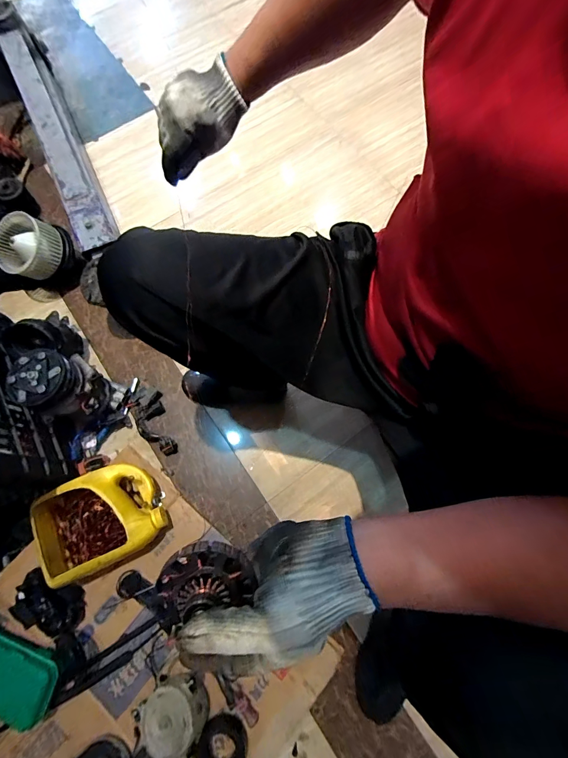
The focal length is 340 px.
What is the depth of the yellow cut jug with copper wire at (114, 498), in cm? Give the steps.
Edges: (38, 548), (162, 492)
Real size ≈ 28.3 cm
Apparent size = √((162 - 38)² + (548 - 492)²) = 136 px
Distance from the camera = focal length · real size / apparent size = 340 · 28.3 / 136 = 70.8 cm
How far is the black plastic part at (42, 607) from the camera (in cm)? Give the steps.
Edges: (16, 588), (84, 617)
Real size ≈ 14.8 cm
Apparent size = √((84 - 16)² + (617 - 588)²) = 74 px
Distance from the camera = focal length · real size / apparent size = 340 · 14.8 / 74 = 68.0 cm
